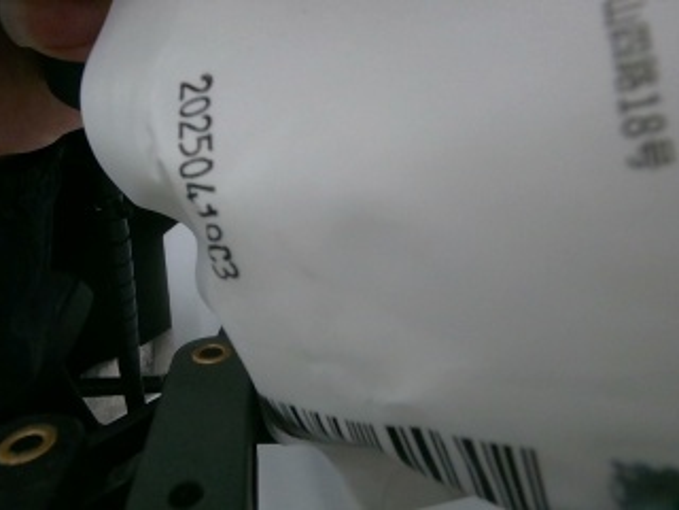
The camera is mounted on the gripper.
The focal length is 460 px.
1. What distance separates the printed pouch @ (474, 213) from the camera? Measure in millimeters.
52
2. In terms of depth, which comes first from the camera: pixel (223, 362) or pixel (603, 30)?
pixel (603, 30)
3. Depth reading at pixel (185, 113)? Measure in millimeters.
67
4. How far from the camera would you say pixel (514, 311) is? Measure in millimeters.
53
